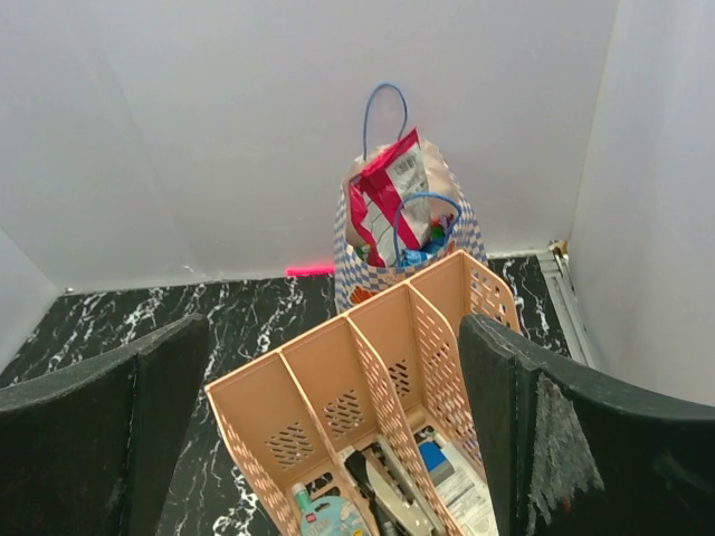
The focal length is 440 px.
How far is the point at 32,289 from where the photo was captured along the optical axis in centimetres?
101.0

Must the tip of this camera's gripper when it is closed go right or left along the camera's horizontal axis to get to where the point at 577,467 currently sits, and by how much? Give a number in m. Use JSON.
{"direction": "right", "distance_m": 0.044}

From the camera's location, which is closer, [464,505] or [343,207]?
[464,505]

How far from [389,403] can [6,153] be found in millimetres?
873

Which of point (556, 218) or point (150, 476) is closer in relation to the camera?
point (150, 476)

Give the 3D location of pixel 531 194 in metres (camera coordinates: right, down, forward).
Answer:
(0.323, -0.144, 0.817)

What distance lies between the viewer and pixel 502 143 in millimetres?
755

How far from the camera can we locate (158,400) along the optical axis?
0.10 meters

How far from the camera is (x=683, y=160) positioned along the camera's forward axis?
0.45 meters

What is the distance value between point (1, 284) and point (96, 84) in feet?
1.70

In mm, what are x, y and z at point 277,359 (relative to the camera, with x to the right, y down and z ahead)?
(-84, 90, 456)

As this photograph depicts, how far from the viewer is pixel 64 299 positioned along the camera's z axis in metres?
1.03

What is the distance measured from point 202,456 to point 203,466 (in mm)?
17

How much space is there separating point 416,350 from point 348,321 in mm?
146

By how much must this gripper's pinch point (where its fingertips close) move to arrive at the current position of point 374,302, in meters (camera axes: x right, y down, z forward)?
(0.026, 0.016, 0.336)

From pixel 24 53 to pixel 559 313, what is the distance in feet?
3.25

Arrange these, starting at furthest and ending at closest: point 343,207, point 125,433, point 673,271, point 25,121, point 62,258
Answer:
point 62,258, point 25,121, point 343,207, point 673,271, point 125,433

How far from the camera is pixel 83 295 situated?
1.03 m

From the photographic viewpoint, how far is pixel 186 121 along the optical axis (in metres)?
0.77

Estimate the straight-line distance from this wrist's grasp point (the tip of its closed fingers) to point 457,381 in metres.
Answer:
0.38

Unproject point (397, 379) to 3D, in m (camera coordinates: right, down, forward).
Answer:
(0.052, 0.145, 0.594)

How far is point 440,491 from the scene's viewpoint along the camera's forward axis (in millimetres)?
556

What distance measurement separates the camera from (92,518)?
7.8 centimetres

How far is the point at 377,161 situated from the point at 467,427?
384mm

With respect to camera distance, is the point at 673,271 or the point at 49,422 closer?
the point at 49,422

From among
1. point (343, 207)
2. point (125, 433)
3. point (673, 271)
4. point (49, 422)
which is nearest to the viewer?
point (49, 422)

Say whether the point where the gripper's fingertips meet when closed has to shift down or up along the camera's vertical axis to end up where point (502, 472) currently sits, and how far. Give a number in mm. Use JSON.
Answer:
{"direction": "down", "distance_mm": 33}
